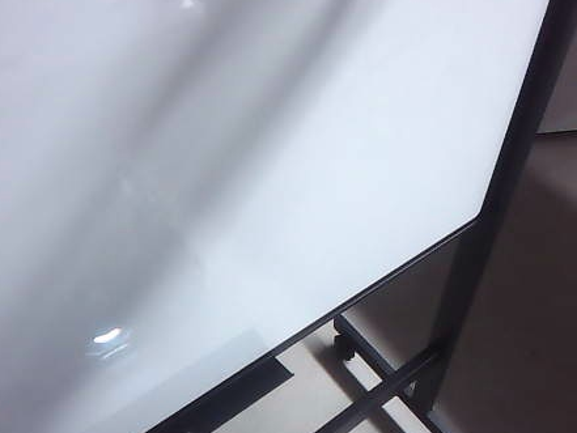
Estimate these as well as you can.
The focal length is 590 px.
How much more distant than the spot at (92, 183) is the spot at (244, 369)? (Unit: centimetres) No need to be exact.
24 cm.
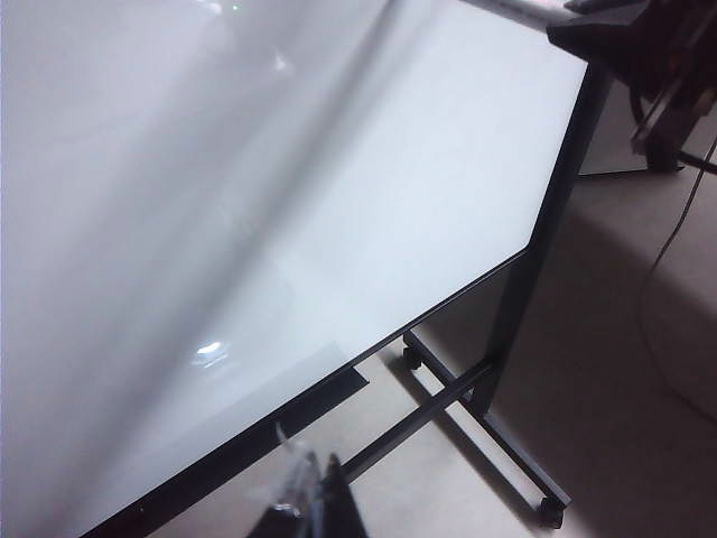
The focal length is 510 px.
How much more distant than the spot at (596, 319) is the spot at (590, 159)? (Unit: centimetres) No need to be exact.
32 cm.
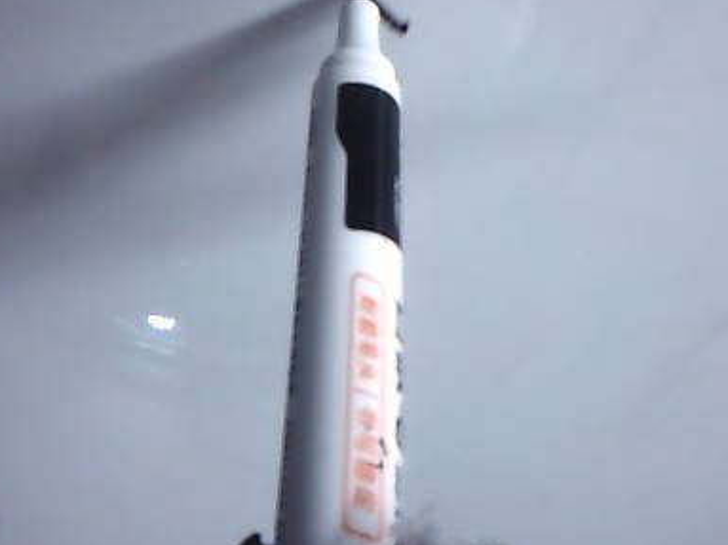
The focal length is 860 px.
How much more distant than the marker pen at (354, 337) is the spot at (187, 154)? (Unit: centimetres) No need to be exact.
10 cm.
